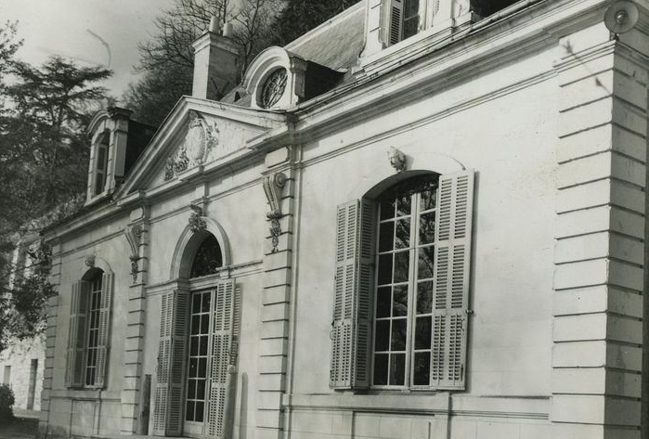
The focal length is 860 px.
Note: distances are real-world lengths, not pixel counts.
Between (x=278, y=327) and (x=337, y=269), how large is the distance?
1.26 meters

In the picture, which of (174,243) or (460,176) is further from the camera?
(174,243)

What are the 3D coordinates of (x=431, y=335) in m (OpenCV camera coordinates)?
(0.99, 1.08, 7.93)

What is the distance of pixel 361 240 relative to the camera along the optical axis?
8.79 meters

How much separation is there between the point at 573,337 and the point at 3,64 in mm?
15229

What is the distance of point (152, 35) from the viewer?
2082 centimetres

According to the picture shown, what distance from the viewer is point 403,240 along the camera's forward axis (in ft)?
28.2

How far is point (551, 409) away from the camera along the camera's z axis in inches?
257

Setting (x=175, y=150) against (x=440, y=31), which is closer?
(x=440, y=31)

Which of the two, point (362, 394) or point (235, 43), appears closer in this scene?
point (362, 394)

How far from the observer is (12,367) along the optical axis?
33.1 metres

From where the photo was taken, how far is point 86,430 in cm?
1446

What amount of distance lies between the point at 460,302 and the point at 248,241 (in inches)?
159

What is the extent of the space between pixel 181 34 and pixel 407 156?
14157 millimetres

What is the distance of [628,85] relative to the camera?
22.1ft

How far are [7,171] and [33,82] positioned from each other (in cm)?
737

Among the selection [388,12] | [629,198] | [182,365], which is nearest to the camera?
[629,198]

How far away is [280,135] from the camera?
10187 millimetres

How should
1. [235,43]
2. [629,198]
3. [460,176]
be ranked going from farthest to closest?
1. [235,43]
2. [460,176]
3. [629,198]

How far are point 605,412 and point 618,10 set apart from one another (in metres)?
3.02

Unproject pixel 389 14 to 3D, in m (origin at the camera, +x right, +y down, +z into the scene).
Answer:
(0.70, -2.20, 9.27)

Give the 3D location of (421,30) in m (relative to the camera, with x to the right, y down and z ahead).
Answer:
(1.00, -1.94, 8.84)

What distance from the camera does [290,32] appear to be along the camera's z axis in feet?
67.6
